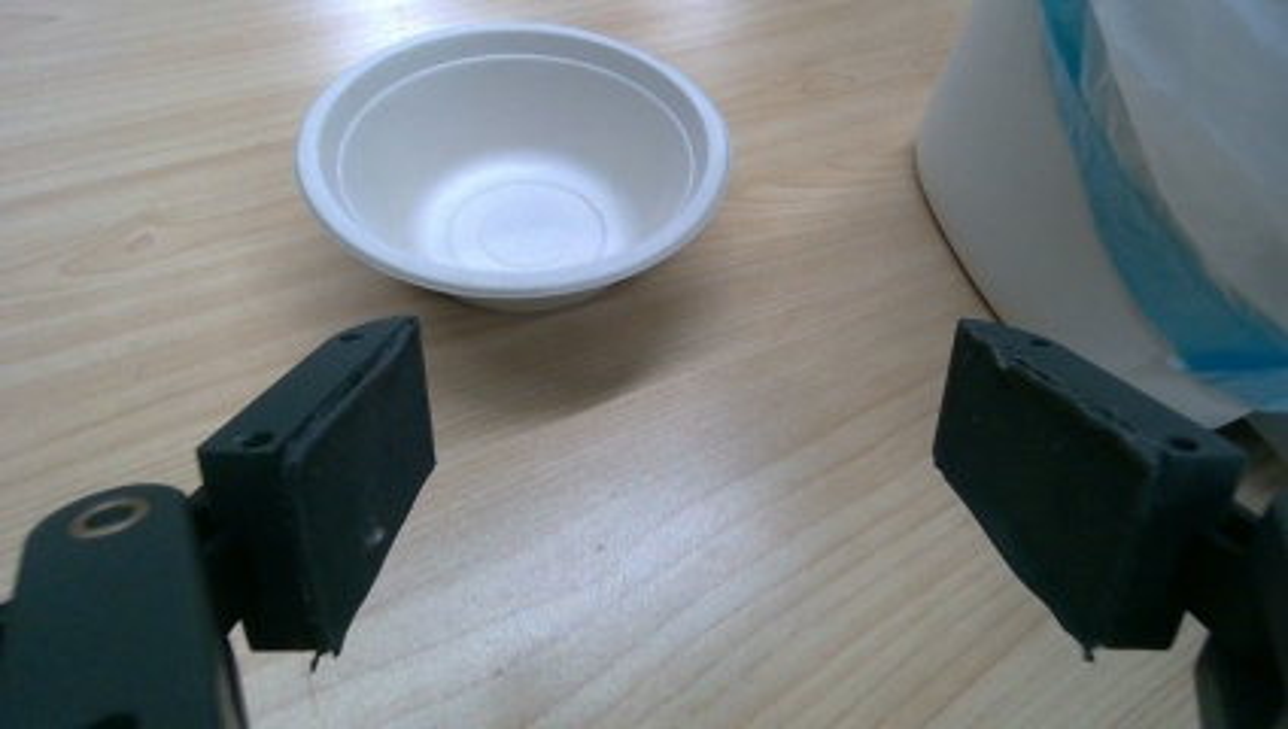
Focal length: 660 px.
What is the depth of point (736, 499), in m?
0.191
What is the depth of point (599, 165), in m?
0.262
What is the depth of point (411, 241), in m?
0.234
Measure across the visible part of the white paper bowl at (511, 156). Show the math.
Physical size ≈ 12.7 cm
Edges: (299, 167), (727, 167)
Size in the image = 727 − 299 = 428 px
